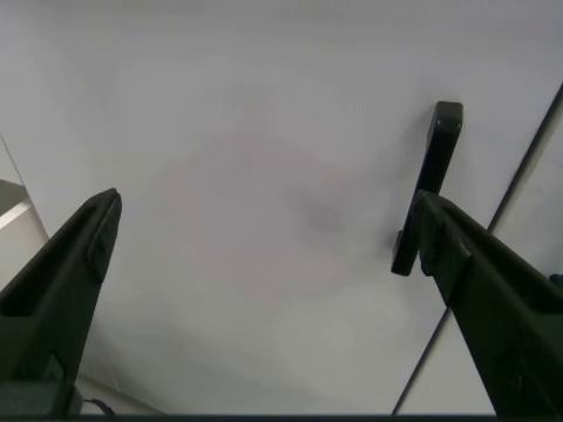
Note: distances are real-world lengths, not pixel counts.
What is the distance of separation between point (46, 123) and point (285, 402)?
0.36m

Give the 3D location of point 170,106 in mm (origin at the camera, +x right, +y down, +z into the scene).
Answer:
(-73, -69, 243)

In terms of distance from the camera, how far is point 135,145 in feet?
0.91

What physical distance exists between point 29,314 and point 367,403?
0.34m

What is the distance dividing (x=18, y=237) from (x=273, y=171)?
0.31m

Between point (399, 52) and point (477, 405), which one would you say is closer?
point (399, 52)

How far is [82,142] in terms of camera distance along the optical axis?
0.30m

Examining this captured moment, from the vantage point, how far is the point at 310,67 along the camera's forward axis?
0.20 metres

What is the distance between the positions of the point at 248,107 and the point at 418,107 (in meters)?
0.09

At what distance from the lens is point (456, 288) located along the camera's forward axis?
4.07 inches

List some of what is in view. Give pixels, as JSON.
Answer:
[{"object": "black handle", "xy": [429, 188]}]

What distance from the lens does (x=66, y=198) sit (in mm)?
353

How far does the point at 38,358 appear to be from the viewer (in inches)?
2.57

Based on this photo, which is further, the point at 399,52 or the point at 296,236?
the point at 296,236

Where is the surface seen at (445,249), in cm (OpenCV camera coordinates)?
(4.4, 1.0, 10.9)

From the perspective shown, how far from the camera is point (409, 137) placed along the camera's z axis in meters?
0.20

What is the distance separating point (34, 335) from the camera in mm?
64

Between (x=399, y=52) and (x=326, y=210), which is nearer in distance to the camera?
(x=399, y=52)
